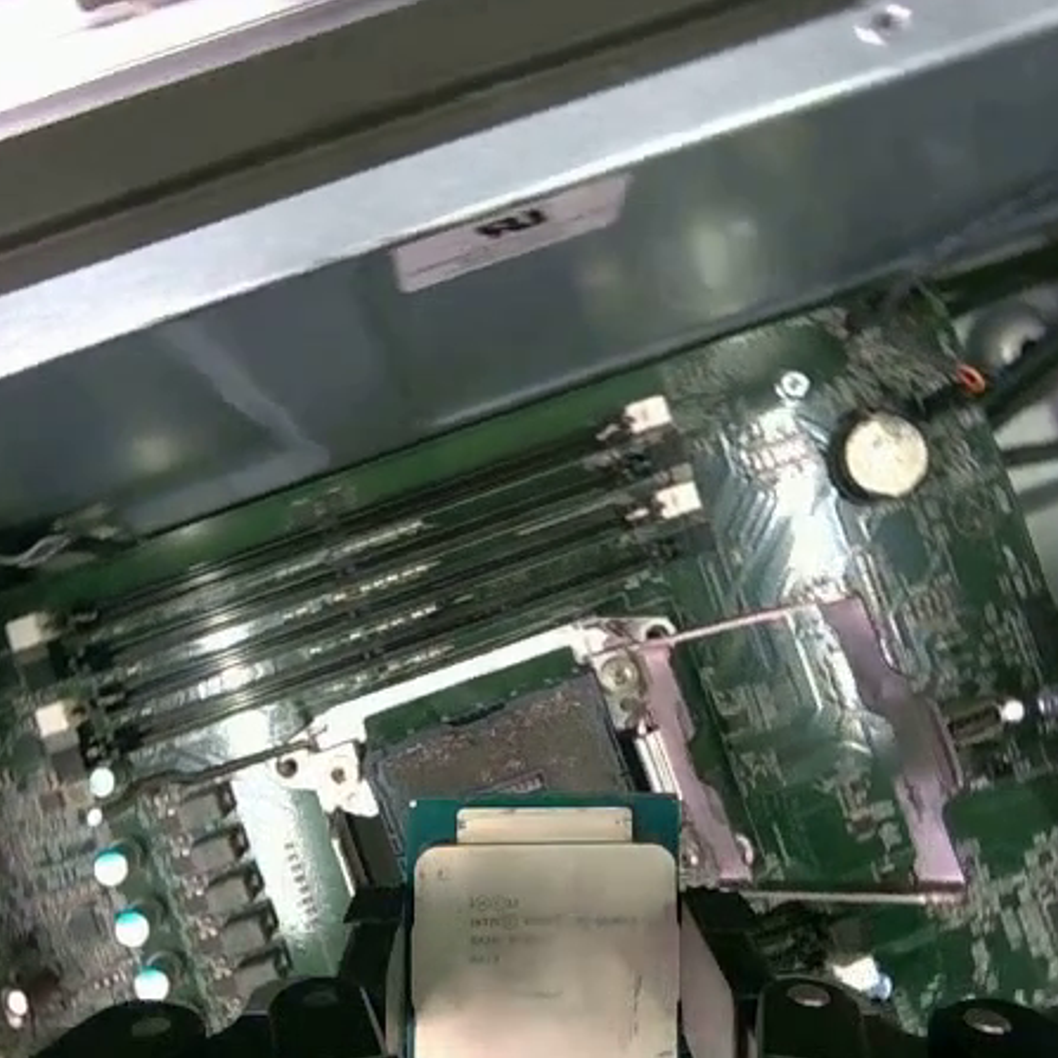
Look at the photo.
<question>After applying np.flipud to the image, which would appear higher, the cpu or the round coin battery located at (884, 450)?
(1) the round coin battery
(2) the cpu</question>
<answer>2</answer>
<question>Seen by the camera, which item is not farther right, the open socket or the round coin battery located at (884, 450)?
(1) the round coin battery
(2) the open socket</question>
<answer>2</answer>
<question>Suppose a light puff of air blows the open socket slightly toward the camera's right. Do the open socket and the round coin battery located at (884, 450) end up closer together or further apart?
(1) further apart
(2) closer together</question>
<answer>2</answer>
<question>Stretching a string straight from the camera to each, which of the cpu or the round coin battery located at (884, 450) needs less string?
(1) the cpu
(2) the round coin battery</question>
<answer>1</answer>
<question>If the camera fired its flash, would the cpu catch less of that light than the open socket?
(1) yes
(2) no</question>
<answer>2</answer>
